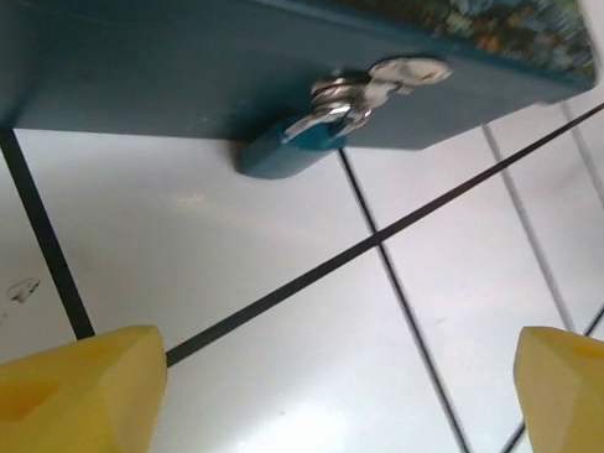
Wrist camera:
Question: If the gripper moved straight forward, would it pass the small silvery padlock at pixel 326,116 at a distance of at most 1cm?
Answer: no

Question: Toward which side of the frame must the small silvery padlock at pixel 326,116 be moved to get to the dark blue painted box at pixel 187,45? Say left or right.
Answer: left

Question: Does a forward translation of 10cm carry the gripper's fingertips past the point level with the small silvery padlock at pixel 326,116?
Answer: yes

